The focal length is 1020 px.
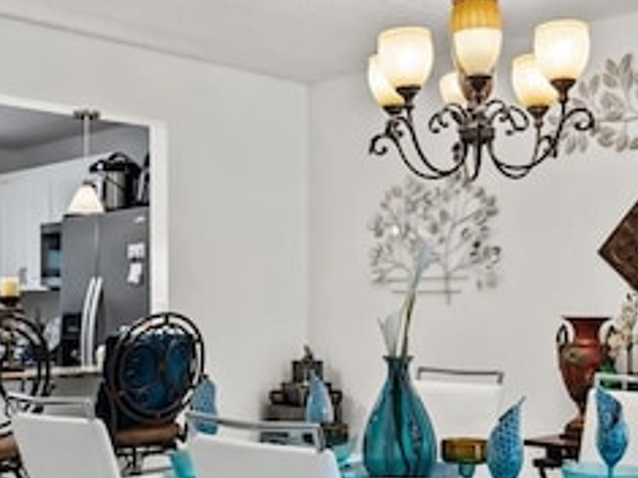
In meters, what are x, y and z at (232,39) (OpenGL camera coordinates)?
(-0.38, 0.86, -4.52)

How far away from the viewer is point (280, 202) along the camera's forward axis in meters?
5.19

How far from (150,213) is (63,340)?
1.44 metres

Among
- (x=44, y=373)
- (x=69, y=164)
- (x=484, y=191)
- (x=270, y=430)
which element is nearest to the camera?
(x=270, y=430)

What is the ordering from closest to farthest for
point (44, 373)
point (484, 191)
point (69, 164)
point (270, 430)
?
point (270, 430) → point (44, 373) → point (484, 191) → point (69, 164)

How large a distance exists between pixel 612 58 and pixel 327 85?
5.21 ft

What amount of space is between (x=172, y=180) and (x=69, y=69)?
691mm

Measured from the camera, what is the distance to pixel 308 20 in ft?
13.8

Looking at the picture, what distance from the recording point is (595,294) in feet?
13.5

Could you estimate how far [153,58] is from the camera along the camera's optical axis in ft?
15.5

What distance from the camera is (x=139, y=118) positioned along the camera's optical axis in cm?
468

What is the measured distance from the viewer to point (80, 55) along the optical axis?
14.6 ft

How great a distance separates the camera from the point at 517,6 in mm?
4049

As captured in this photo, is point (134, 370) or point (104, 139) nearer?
point (134, 370)

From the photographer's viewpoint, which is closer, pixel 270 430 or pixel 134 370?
pixel 270 430

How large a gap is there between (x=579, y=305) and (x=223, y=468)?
263cm

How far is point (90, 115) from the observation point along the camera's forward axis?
4.59 meters

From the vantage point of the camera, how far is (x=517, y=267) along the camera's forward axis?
14.4 ft

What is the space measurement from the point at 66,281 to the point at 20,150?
212 centimetres

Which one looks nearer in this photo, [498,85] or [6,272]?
[498,85]

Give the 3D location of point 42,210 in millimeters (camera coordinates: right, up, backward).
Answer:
(-1871, 184, -6947)

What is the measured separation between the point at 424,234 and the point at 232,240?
0.94 m

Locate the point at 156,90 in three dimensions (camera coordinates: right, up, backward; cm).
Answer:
(-74, 67, -472)
